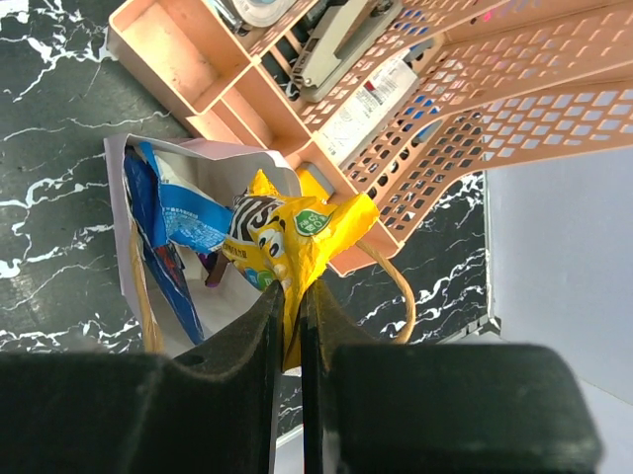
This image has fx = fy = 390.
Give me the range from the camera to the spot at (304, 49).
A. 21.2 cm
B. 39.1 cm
B
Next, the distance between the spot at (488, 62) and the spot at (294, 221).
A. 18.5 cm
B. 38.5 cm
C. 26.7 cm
B
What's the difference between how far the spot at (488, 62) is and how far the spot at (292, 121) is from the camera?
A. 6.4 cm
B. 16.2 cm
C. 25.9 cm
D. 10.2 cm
A
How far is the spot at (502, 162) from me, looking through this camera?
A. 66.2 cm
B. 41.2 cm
B
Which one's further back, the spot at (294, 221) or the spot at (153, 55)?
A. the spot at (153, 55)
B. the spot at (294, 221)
A
